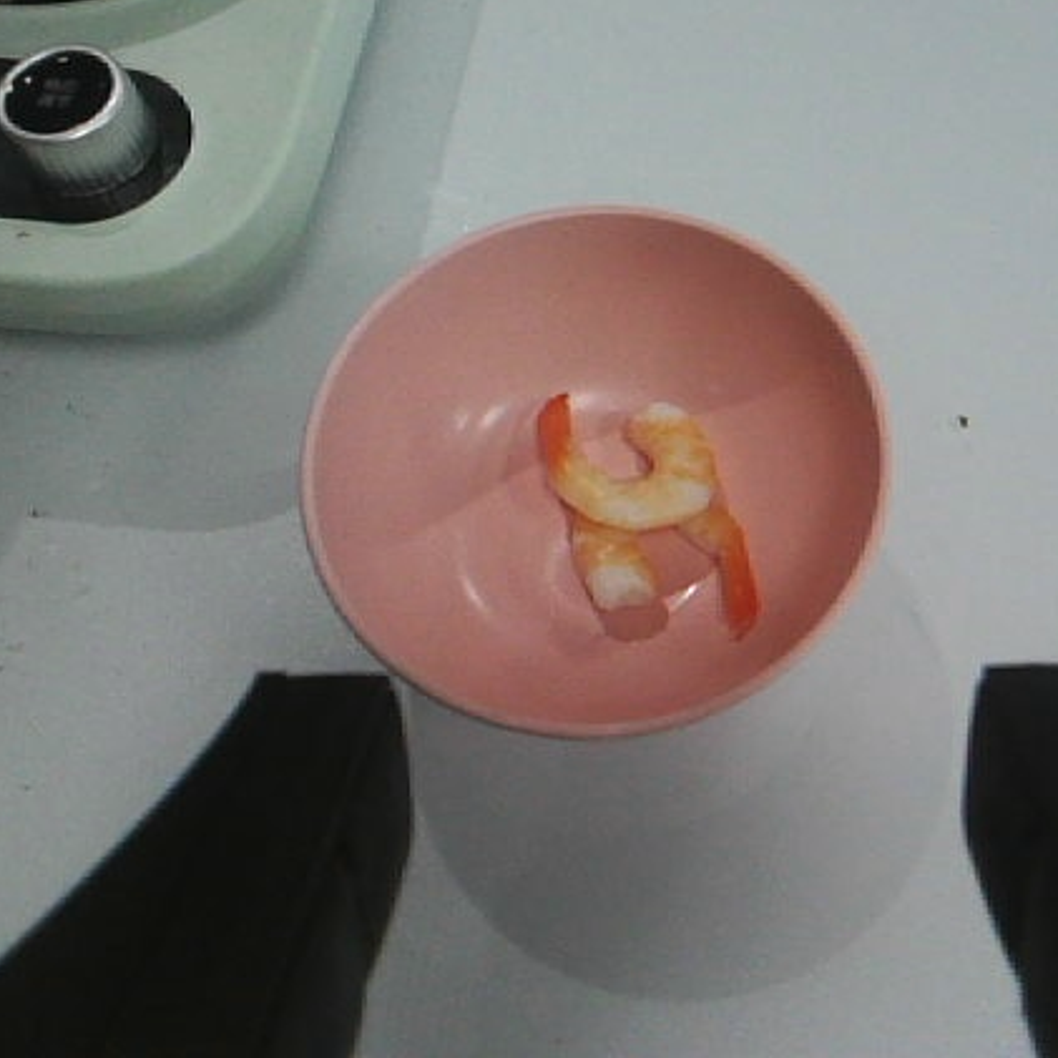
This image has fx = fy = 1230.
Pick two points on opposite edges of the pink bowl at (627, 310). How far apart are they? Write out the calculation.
Real size ≈ 13.2 cm
Opposite edges: (302, 472), (885, 472)
Apparent size = 885 - 302 = 583 px
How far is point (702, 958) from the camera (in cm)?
28.9
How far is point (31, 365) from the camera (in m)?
0.363
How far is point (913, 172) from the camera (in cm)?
39.6
